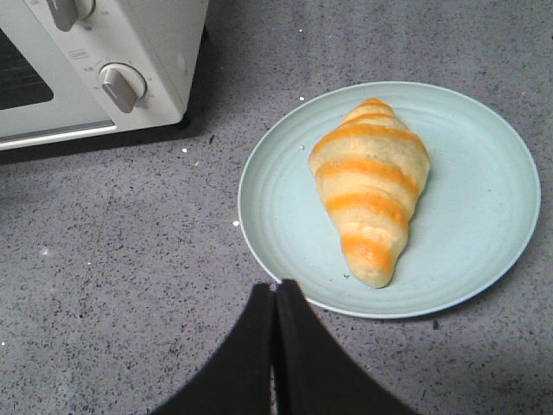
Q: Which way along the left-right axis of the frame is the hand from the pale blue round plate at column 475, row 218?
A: left
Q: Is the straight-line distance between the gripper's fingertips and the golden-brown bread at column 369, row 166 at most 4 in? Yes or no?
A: no
